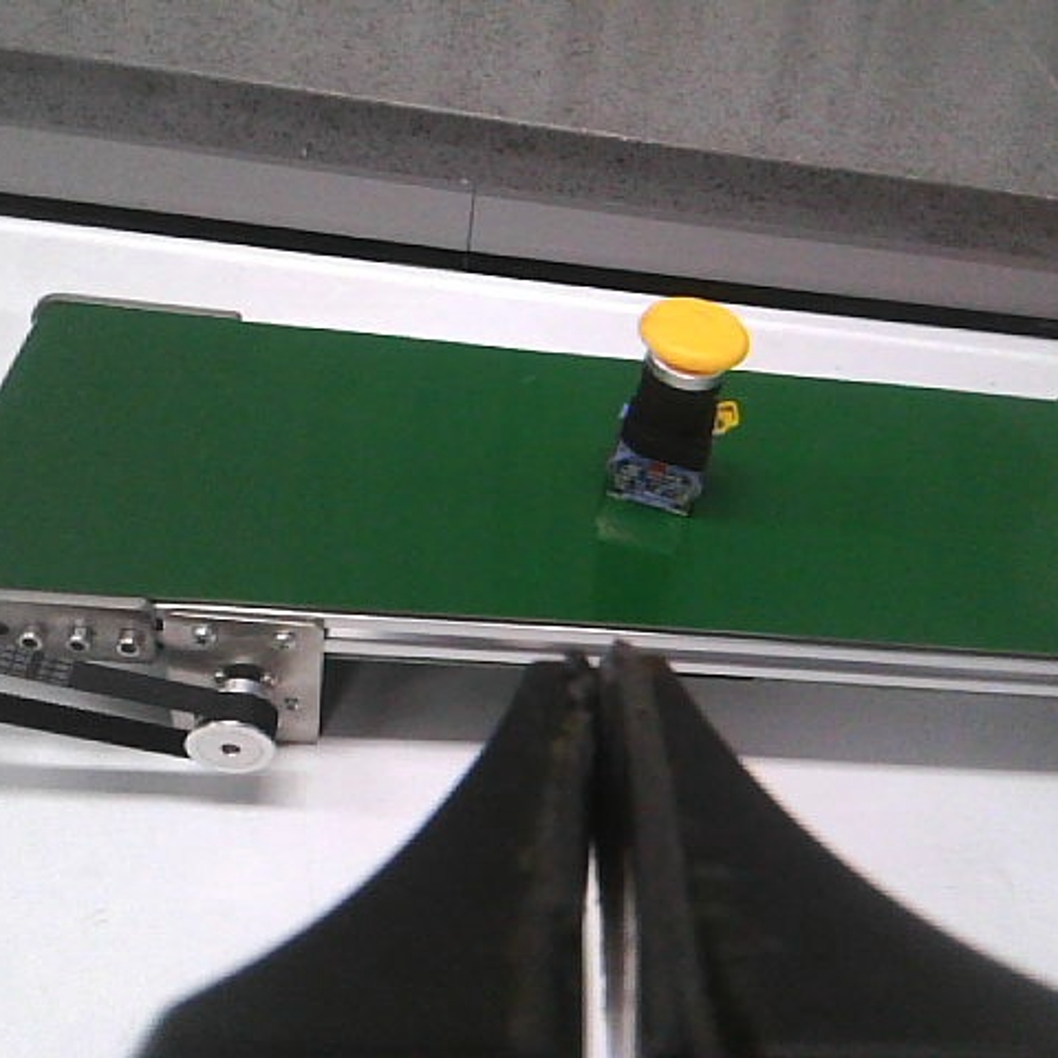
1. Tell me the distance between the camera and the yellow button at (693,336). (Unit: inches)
Roughly 14.2 in.
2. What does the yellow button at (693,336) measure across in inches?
Roughly 1.4 in.
